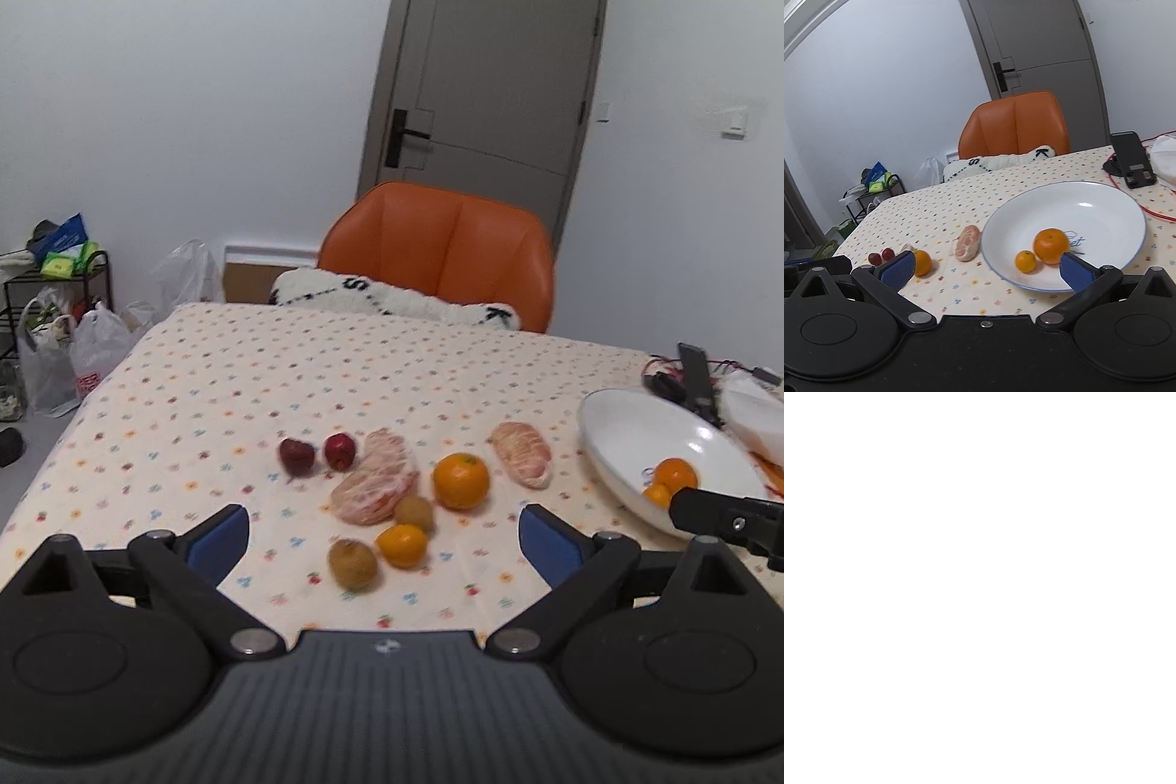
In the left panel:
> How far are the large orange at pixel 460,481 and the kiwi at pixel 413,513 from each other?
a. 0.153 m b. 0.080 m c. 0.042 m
c
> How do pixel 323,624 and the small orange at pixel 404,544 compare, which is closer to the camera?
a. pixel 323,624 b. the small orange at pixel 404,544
a
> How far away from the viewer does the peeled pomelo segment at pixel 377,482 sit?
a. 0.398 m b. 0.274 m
b
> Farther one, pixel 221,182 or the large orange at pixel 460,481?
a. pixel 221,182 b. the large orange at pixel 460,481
a
